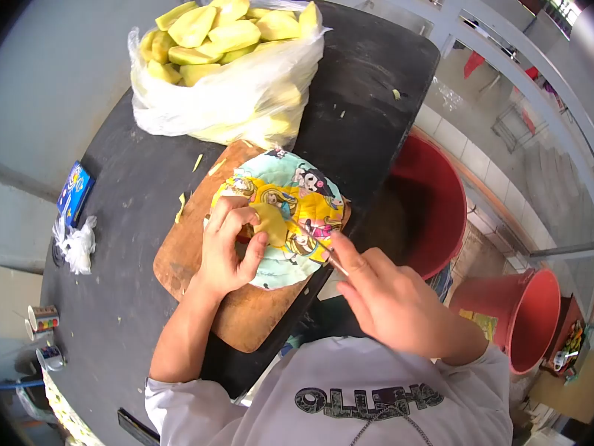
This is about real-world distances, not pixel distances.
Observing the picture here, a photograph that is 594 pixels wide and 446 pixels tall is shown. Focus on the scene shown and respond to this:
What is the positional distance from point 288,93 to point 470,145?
126.6cm

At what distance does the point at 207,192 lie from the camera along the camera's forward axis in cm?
35.5

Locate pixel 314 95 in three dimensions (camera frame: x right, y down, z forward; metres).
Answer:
(0.033, -0.257, 0.408)

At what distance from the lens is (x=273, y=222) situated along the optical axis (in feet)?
0.934

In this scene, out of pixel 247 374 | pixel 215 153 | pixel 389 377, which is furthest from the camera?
pixel 215 153

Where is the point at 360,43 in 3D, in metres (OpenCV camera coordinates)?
(0.156, -0.447, 0.422)

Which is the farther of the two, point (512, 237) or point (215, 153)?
point (512, 237)

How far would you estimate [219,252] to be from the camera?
0.252m

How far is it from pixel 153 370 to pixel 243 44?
53.2 centimetres

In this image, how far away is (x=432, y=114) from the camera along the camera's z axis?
1.081 meters

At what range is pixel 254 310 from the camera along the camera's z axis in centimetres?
31.7

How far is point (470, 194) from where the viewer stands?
921mm

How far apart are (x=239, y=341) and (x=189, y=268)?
141 millimetres

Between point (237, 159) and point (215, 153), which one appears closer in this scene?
point (237, 159)

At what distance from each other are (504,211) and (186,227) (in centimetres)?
136.0

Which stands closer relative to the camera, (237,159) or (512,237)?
(237,159)

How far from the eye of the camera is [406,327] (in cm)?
17.0

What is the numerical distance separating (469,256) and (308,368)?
1.160 m

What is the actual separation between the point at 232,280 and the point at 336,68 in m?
0.468

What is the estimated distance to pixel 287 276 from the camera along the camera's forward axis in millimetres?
321

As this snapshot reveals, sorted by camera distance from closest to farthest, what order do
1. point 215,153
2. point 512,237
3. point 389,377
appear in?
point 389,377, point 215,153, point 512,237

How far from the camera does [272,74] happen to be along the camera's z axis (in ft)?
0.831

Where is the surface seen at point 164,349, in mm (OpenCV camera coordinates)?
(-198, 187, 259)
